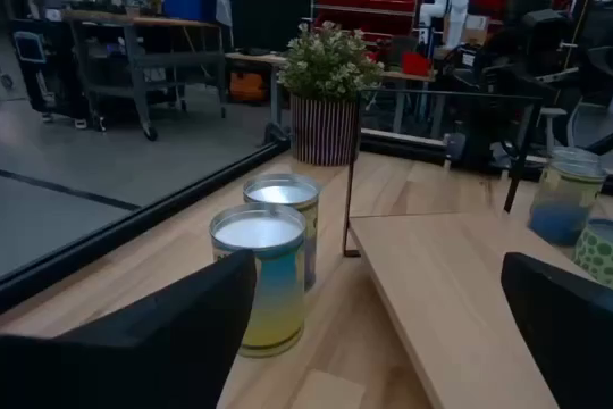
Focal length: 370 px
The lateral correction needed for the can at (257, 226) is to the left.
The range from the camera to the can at (257, 226) is 265 millimeters.
